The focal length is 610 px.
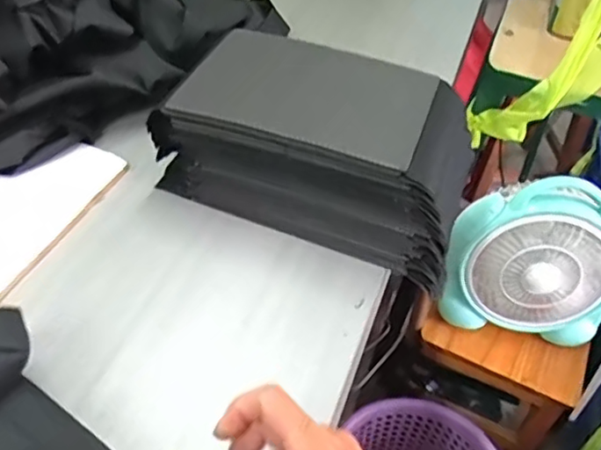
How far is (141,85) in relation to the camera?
63.8 cm

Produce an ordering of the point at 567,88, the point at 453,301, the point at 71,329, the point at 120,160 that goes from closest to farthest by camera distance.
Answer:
the point at 71,329 < the point at 120,160 < the point at 567,88 < the point at 453,301

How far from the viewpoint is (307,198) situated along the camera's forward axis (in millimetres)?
548

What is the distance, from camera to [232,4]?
28.57 inches

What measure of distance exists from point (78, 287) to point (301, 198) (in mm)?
209

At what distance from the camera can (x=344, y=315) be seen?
0.519 meters

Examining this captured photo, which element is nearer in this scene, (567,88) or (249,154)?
(249,154)

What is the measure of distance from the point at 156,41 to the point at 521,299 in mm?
572

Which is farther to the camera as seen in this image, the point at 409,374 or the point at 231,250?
the point at 409,374

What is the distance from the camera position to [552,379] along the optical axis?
82.1cm

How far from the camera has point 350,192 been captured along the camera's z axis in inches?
20.77

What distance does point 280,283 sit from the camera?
0.535 metres

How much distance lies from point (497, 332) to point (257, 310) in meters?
0.473

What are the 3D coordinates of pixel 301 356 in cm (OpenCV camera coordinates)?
(0.1, 10.6, 49.5)

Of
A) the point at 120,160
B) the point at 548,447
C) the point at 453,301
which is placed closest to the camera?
the point at 120,160

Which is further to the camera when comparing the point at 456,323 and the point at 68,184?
the point at 456,323

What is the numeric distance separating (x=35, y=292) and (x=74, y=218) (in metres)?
0.082

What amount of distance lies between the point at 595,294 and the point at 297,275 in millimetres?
486

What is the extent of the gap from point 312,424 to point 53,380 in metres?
0.235

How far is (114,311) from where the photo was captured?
52.2 cm

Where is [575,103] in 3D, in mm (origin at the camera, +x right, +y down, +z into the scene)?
(343, -152, 767)

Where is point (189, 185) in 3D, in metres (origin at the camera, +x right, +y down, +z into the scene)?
(-0.106, -0.037, 0.588)

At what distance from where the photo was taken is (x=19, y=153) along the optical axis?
59.5 centimetres
